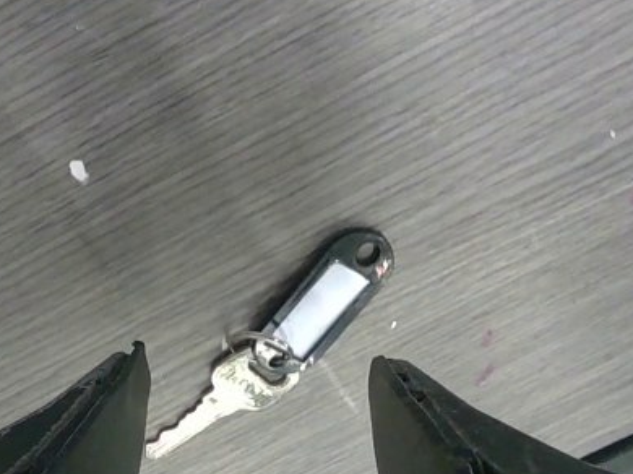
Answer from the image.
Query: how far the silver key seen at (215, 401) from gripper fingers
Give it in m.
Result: roughly 0.040m
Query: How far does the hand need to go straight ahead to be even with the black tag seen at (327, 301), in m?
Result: roughly 0.025m
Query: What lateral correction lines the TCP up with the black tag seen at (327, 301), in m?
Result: right: 0.017m
